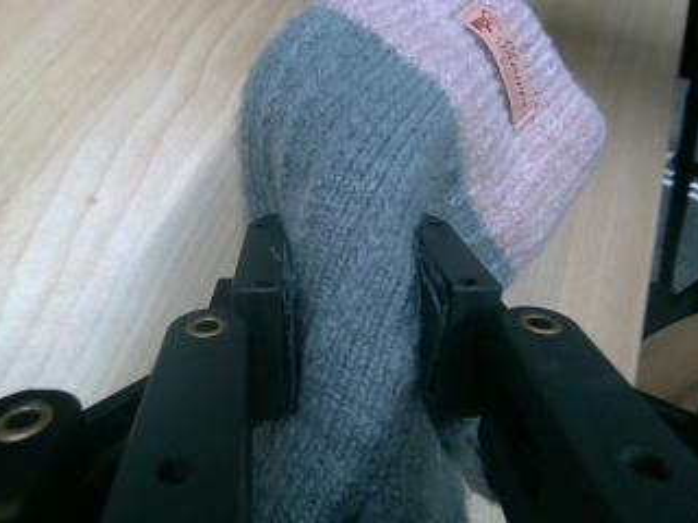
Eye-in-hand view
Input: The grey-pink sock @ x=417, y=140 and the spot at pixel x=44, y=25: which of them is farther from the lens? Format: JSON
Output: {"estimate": "spot at pixel x=44, y=25"}
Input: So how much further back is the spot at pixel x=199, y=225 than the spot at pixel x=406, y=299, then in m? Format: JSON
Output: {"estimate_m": 0.103}
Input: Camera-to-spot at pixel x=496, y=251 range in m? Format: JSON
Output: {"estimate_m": 0.114}
